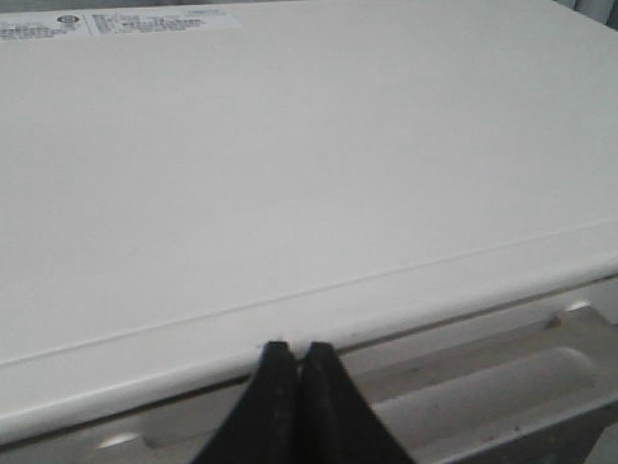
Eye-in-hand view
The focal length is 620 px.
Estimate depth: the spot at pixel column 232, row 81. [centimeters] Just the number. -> 22.8
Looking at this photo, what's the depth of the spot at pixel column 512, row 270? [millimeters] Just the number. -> 154
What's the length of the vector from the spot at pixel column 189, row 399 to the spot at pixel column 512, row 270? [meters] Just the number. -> 0.083
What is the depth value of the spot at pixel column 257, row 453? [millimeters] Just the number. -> 77
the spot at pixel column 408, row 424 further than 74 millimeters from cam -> Yes
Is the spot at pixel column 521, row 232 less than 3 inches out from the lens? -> No
